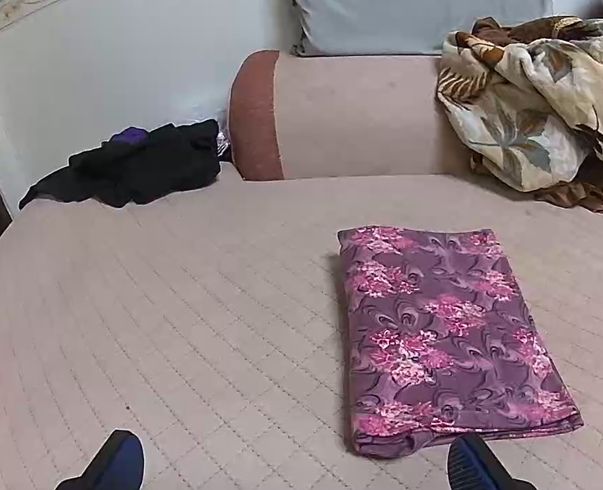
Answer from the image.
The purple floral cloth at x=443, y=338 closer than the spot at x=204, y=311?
yes
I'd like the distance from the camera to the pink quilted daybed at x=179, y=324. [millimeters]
about 502 millimeters
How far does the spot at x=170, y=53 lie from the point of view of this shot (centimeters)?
about 100.2 centimeters
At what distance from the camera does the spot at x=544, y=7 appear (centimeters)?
about 79.3 centimeters
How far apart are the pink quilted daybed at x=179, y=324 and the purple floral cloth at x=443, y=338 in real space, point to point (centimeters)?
about 30.9 centimeters
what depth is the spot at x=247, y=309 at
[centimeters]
about 51.2 centimeters
